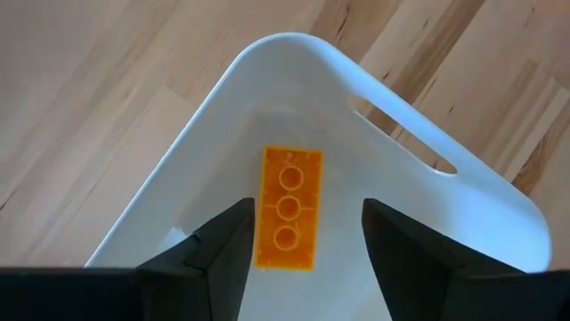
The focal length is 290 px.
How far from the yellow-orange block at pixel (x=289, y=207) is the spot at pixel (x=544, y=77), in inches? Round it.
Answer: ~8 inches
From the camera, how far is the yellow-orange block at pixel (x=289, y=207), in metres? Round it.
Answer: 0.14 metres, roughly.
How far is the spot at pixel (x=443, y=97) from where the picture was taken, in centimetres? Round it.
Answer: 19 centimetres from the camera.
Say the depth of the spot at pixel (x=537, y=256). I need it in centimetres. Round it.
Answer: Estimated at 11 centimetres.
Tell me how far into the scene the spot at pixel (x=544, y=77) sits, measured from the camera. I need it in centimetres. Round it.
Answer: 20 centimetres.
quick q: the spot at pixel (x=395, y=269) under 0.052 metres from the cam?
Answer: no
